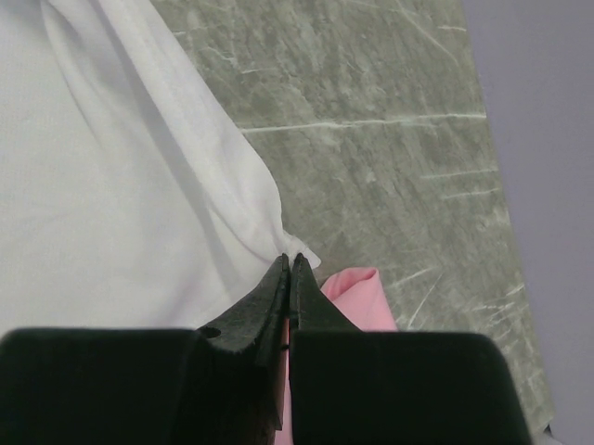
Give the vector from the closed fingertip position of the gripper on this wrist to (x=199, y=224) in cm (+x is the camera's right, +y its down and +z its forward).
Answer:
(-4.8, -1.6, 3.6)

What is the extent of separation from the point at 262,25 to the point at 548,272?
30.5 centimetres

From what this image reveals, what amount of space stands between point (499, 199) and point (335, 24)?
0.659ft

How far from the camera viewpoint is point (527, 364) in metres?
0.349

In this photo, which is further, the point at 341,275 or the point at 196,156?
the point at 341,275

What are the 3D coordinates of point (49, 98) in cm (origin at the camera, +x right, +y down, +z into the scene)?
(-10.8, -5.2, 15.4)

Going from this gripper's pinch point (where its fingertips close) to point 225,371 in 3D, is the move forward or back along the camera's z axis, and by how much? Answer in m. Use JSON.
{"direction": "back", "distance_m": 0.104}

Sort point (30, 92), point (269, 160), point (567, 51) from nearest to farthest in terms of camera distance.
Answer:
point (30, 92)
point (269, 160)
point (567, 51)

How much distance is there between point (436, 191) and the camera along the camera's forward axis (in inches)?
10.75

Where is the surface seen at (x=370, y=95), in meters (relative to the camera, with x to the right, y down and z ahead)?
(0.043, -0.081, 0.238)

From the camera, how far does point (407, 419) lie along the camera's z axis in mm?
29

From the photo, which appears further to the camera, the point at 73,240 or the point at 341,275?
the point at 341,275

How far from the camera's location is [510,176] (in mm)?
308

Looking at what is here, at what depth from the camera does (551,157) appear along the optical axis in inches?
10.73

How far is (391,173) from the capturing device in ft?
0.820

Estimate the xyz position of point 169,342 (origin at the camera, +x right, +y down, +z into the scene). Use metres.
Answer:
(-0.012, 0.011, 0.034)

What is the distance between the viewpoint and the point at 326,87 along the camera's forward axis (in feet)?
0.725

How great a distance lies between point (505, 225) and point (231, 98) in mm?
257

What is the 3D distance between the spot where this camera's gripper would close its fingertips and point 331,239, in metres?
0.083

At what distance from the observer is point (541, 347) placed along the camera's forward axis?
35.6 cm

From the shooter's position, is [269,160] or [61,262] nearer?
[61,262]

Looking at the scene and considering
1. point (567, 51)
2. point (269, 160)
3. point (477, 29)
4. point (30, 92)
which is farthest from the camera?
point (477, 29)

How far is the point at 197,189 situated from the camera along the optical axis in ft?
0.594

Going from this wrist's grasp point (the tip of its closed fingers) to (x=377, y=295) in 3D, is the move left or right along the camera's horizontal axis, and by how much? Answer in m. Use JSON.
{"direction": "right", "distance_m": 0.049}

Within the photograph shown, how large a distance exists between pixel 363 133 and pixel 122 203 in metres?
0.148

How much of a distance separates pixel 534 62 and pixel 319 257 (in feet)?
0.673

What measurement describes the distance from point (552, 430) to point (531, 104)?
35.1 cm
